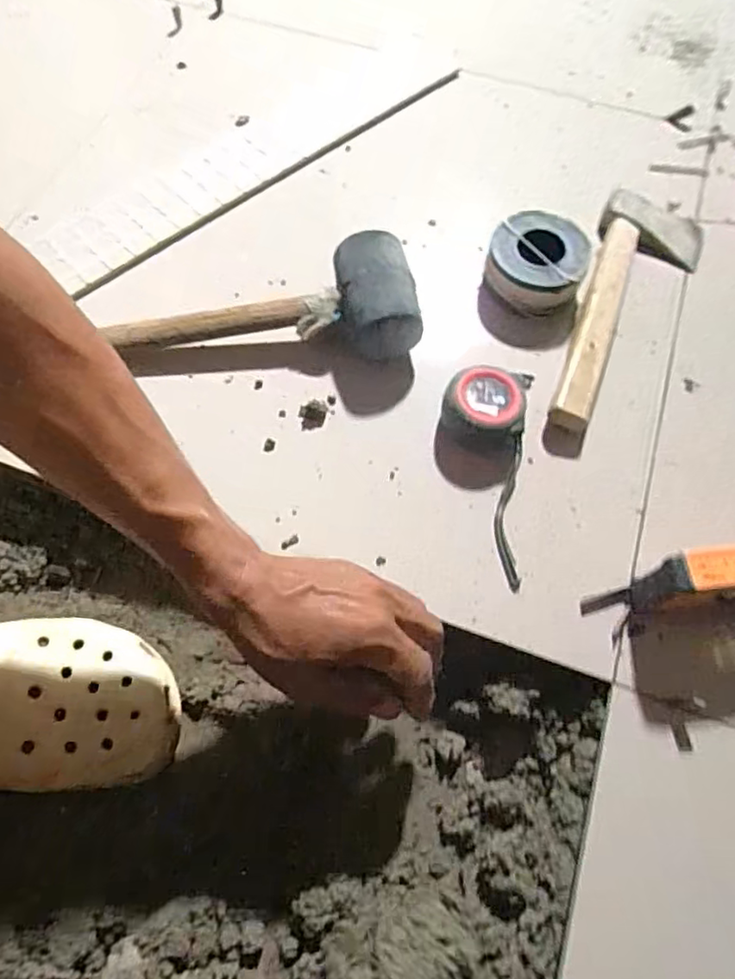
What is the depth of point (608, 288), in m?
0.503
